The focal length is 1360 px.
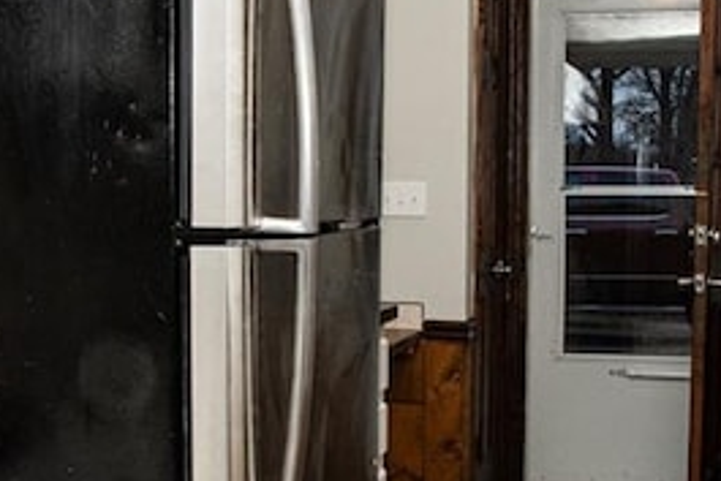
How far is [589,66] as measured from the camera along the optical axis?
214 inches

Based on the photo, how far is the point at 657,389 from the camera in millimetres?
5391

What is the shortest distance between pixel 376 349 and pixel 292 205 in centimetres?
61

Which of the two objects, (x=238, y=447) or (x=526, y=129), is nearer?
(x=238, y=447)

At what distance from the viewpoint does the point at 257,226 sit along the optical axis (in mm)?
1651

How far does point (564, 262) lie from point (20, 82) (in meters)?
4.01

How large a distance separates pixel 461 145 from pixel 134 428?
295 cm

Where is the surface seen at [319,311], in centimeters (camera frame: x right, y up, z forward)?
(-6, -10, 189)

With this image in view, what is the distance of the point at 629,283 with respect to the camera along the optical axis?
5.40 meters

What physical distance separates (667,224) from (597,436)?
90 centimetres

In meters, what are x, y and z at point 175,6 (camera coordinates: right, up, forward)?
(-0.21, 0.27, 1.61)

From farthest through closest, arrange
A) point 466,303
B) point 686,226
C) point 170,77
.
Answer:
point 686,226 > point 466,303 > point 170,77

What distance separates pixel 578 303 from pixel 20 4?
13.3ft

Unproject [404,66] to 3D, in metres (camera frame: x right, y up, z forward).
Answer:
(0.14, 0.57, 4.54)

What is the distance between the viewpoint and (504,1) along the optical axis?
17.1 ft

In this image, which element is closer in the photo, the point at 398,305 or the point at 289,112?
the point at 289,112

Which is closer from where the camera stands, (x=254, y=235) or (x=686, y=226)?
(x=254, y=235)

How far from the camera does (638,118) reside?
17.6 feet

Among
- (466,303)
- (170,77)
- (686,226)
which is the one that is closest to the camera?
(170,77)

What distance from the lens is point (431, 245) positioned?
178 inches

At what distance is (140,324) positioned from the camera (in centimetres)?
163

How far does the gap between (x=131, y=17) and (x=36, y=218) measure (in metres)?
0.27

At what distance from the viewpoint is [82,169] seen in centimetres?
164
